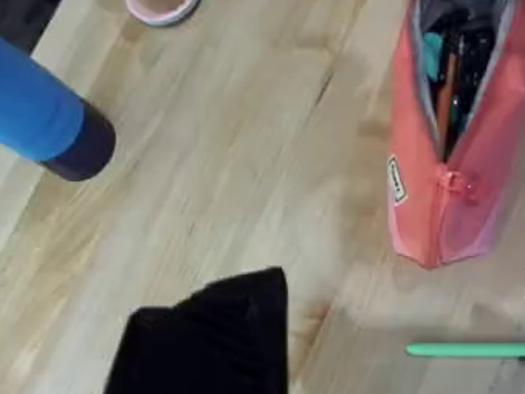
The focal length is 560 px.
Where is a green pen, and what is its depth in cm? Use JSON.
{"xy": [431, 351], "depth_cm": 44.2}
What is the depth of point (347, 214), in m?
0.487
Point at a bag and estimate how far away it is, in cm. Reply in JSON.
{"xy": [448, 190], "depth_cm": 37.8}
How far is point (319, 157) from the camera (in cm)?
50.4
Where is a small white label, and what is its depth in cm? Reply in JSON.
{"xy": [400, 196], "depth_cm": 43.1}
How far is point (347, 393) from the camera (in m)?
0.454
